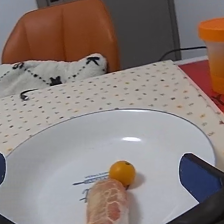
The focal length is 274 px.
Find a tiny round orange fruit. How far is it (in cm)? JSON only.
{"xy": [121, 172], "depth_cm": 23.9}
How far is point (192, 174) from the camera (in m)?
0.11
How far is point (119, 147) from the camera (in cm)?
30.0
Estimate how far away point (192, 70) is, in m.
0.51
